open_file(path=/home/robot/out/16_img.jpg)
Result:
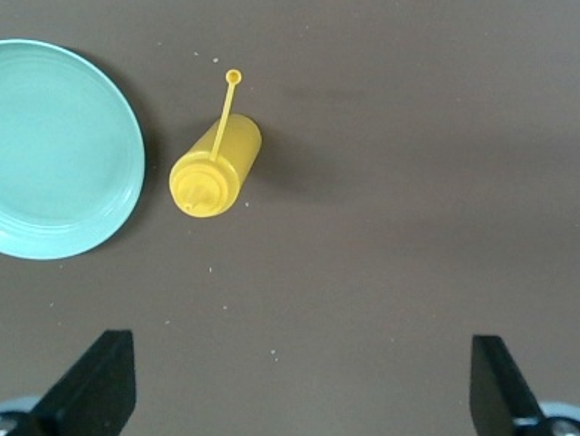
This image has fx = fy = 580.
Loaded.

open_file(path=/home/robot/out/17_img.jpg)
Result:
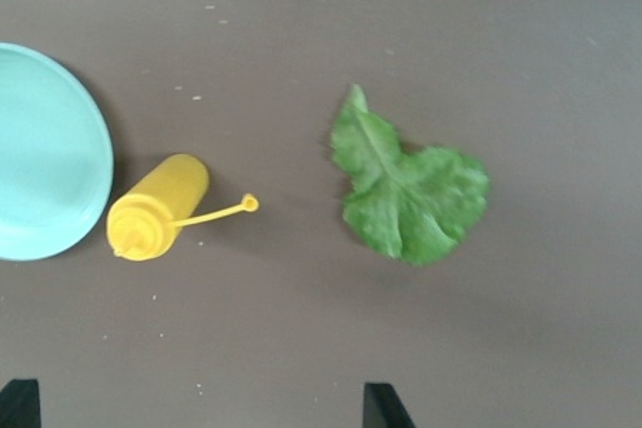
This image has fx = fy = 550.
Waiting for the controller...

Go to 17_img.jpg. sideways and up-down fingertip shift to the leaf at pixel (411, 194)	Right 161 millimeters / up 23 millimeters
